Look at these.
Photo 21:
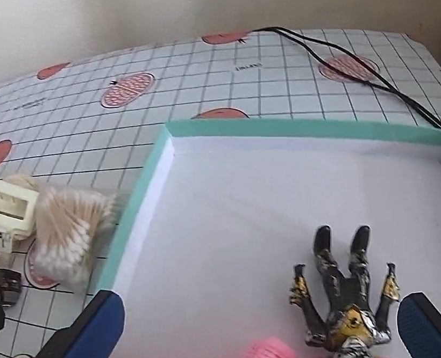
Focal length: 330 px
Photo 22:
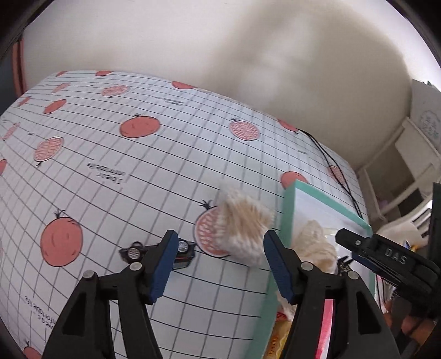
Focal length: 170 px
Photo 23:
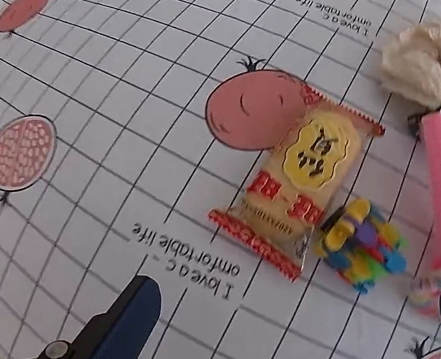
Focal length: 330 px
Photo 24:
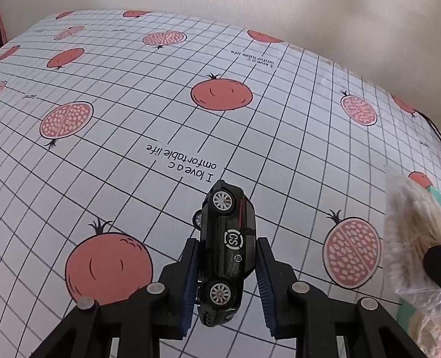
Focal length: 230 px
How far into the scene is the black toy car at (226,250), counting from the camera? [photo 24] approx. 10.1 centimetres
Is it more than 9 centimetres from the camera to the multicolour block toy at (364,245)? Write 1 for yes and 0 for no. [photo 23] 1
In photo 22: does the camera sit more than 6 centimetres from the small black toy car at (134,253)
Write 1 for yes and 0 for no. 1
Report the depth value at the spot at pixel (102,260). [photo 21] approx. 22.2 centimetres
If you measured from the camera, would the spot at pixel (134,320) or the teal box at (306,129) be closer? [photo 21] the spot at pixel (134,320)
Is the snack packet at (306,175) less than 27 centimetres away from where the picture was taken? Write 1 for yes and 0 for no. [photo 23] 1
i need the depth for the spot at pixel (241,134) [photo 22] approx. 31.5 centimetres
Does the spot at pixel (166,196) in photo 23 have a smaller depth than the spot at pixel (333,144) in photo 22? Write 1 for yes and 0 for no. 1
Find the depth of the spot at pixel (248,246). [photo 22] approx. 16.6 centimetres
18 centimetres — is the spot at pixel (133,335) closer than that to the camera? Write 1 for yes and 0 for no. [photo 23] 1
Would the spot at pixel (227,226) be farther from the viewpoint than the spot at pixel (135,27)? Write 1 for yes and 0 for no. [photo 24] 0
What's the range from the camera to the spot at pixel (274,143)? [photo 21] approx. 25.7 centimetres
